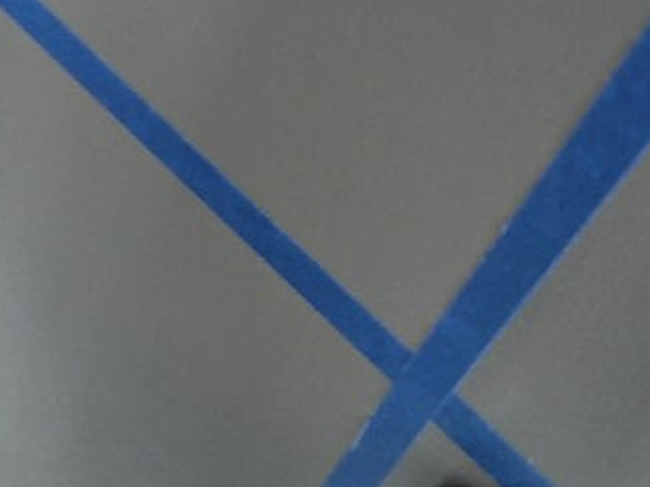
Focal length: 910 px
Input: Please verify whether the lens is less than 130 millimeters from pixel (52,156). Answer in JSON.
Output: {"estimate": false}
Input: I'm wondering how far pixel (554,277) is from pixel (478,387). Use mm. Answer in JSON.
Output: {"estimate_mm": 31}
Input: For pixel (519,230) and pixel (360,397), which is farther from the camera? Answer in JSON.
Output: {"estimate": "pixel (360,397)"}
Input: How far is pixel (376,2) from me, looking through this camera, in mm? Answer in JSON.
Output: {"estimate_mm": 149}
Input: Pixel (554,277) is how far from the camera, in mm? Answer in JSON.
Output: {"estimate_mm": 147}
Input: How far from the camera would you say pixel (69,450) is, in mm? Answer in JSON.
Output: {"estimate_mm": 283}
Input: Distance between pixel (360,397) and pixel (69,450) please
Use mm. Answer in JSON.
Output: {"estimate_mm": 130}
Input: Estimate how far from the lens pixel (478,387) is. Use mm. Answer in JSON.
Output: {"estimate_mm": 167}
